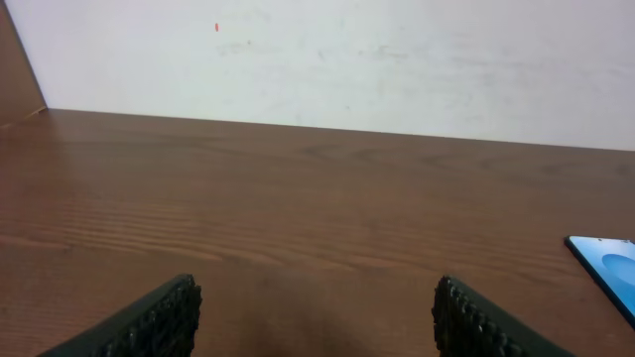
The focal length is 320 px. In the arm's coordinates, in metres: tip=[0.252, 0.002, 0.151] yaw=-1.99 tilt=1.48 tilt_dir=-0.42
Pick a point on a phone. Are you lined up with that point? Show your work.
Phone: pixel (605, 256)
Where the gripper would land, going straight down: below the image
Error right in the image ≈ 0.317 m
Error up in the image ≈ 0.190 m
Image right, in the arm's axes = (cos(yaw), sin(yaw)) = (cos(-1.99), sin(-1.99)) = (-0.407, -0.913)
Image up, in the arm's axes = (-sin(yaw), cos(yaw)) = (0.913, -0.407)
Move = error right · image right + error up · image up = 0.317 · (-0.407, -0.913) + 0.190 · (0.913, -0.407) = (0.044, -0.367) m
New position = tip + move = (0.252, 0.002) + (0.044, -0.367) = (0.296, -0.365) m
Length of the move = √(0.044² + (-0.367)²) = 0.370 m
Lined up (within 0.02 m)? 0.370 ≥ 0.02, so no
